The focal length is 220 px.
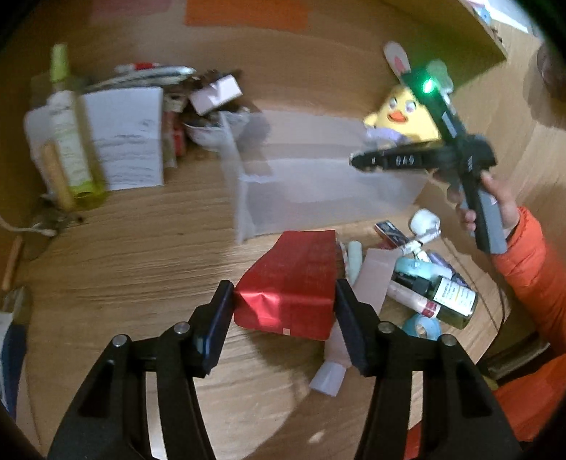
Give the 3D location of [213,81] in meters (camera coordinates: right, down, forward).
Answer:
(-0.099, -0.210, 0.254)

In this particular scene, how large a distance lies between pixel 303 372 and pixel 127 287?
0.167 meters

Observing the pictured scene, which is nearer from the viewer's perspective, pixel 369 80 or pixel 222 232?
pixel 222 232

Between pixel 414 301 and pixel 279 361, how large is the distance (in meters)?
0.126

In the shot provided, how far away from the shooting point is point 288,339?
16.0cm

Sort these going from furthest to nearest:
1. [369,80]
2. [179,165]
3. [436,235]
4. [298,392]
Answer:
[369,80]
[179,165]
[436,235]
[298,392]

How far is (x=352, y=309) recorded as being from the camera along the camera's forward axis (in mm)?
86

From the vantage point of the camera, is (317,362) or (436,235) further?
(436,235)

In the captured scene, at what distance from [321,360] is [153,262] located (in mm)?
172

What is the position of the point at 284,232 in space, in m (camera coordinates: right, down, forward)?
(0.002, 0.002, 0.185)

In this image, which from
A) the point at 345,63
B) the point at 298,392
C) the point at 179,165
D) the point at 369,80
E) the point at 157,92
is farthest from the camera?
the point at 369,80

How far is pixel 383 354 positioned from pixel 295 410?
0.108 meters

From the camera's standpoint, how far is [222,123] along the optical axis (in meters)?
0.238

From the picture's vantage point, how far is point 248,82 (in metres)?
0.329

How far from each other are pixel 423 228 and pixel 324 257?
0.192 meters

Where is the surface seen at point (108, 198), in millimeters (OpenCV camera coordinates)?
(-233, -41, 228)

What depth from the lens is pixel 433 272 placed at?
19.9 centimetres

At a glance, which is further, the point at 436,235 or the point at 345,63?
the point at 345,63

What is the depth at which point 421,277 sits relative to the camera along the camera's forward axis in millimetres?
193

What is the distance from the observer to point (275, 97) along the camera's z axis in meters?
0.365

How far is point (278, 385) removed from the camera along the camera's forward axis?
0.436 feet

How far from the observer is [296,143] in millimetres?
328

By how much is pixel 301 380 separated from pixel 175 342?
0.116 m
